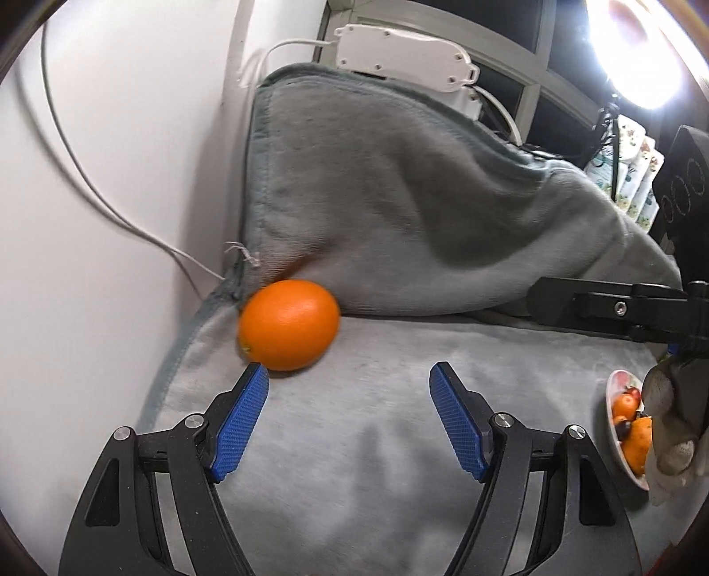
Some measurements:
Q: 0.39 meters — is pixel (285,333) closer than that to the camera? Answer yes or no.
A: yes
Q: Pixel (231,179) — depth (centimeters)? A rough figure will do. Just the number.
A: 24
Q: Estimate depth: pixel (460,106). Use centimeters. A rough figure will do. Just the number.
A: 19
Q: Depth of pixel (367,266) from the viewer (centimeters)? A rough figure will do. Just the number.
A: 24
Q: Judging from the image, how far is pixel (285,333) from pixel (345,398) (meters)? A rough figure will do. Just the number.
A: 0.07
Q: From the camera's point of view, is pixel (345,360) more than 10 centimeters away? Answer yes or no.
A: yes
